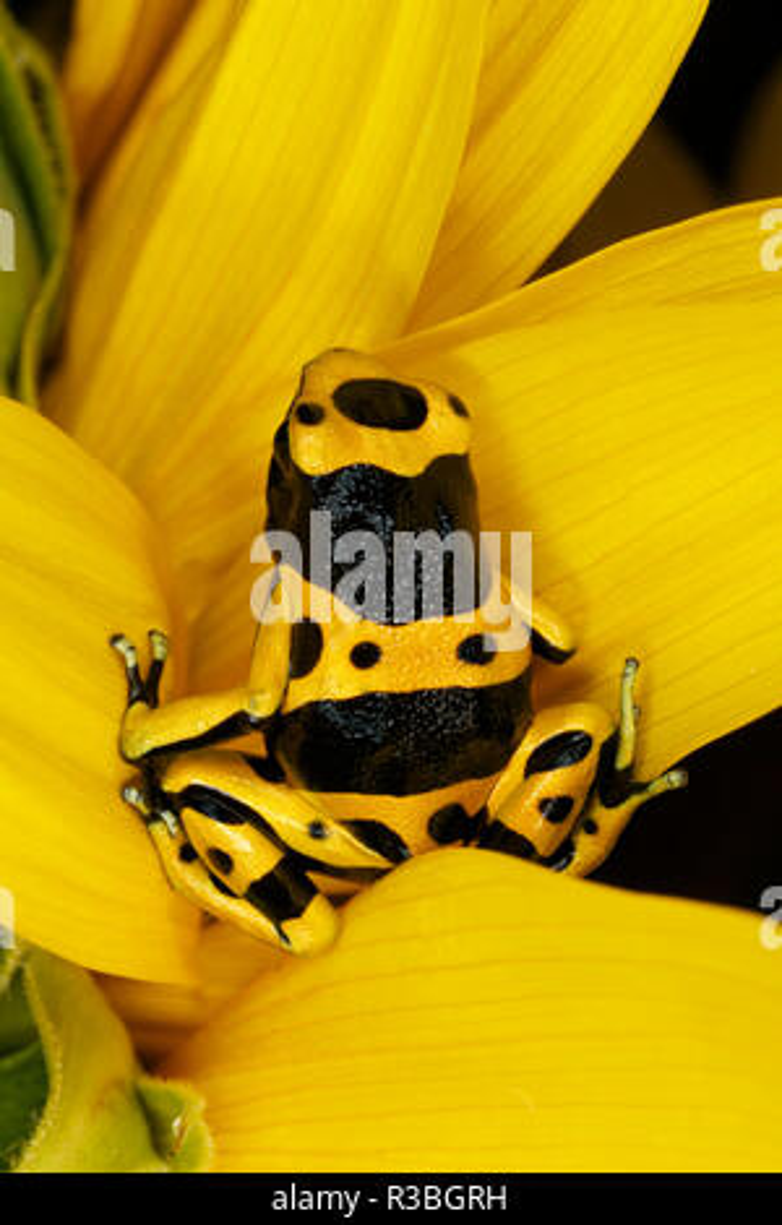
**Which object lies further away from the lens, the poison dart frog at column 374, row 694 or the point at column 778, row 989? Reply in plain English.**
Of the poison dart frog at column 374, row 694 and the point at column 778, row 989, the more distant from the viewpoint is the poison dart frog at column 374, row 694.

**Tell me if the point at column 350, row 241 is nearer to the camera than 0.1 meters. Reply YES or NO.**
NO

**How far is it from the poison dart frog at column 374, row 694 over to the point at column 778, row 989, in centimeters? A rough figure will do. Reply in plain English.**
The poison dart frog at column 374, row 694 and the point at column 778, row 989 are 4 centimeters apart.

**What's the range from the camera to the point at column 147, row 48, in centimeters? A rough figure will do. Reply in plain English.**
The point at column 147, row 48 sits 19 centimeters from the camera.

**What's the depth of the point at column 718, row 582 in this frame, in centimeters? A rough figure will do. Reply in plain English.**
From where the picture was taken, the point at column 718, row 582 is about 17 centimeters away.

